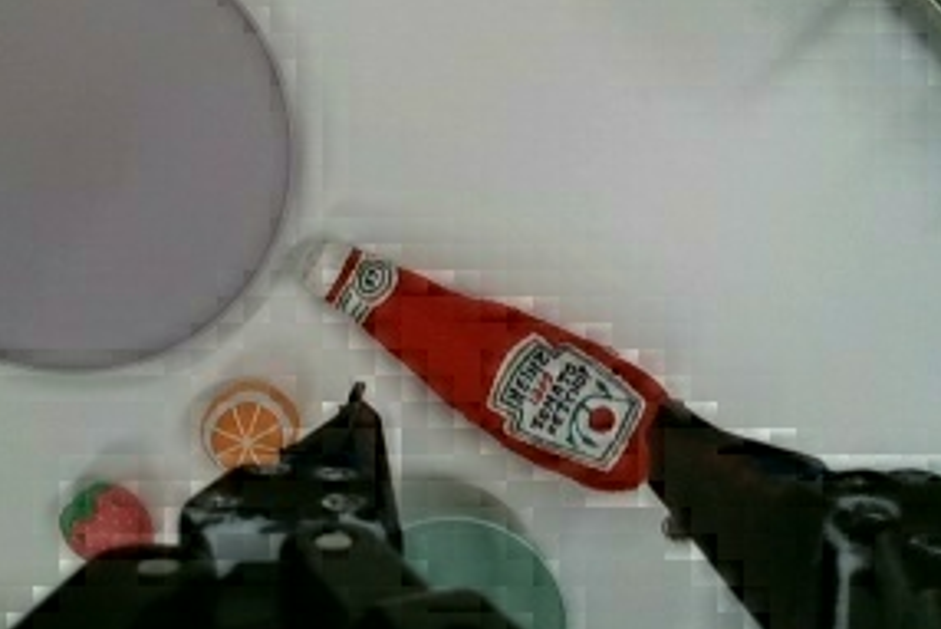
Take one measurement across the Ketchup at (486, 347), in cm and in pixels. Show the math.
Physical span ≈ 5.8 cm
Endpoints: (460, 410), (504, 307)
Span in the image = √((504 - 460)² + (410 - 307)²) = 112 px
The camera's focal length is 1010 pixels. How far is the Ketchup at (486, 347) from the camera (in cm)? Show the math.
Distance from the camera = focal length × physical span / span in the image = 1010 × 5.8 / 112 = 52.3 cm
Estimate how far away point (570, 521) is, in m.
0.560
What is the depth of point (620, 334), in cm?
56.2
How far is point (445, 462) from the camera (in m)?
0.564
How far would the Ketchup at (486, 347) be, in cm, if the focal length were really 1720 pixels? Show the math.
Distance from the camera = focal length × physical span / span in the image = 1720 × 5.8 / 112 = 89.1 cm
